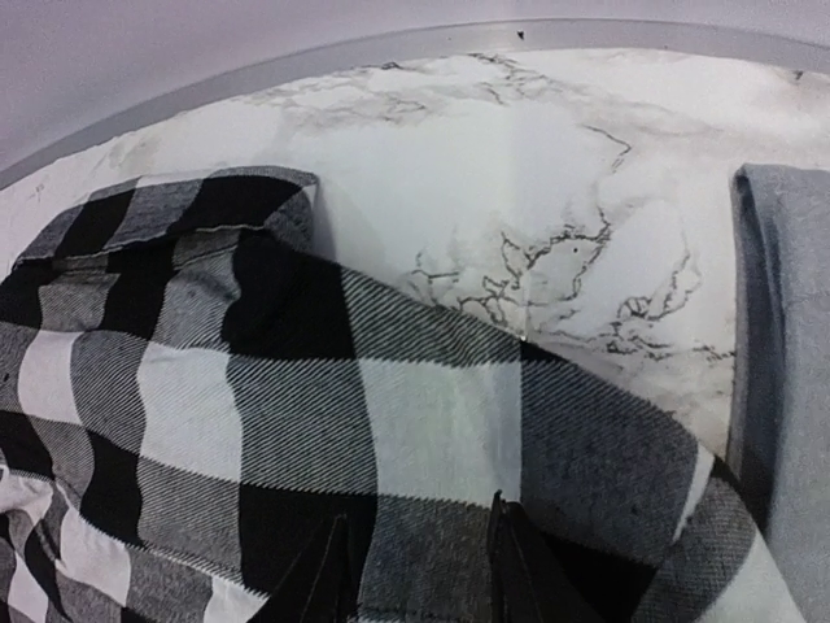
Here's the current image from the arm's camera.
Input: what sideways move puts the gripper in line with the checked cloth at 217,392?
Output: Left 5.4 centimetres
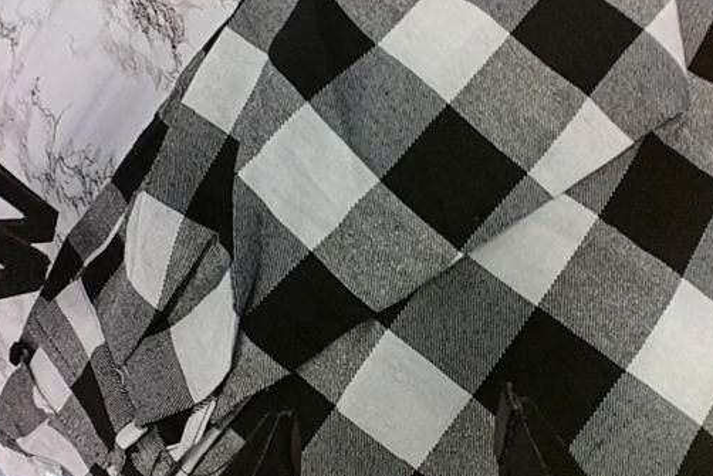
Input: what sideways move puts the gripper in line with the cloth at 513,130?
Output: Right 4.6 centimetres
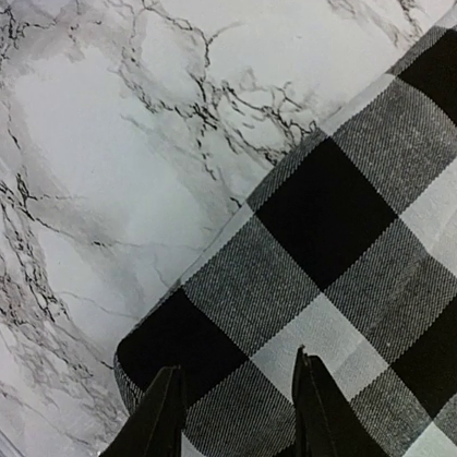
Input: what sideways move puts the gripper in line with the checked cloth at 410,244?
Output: Right 6.6 centimetres
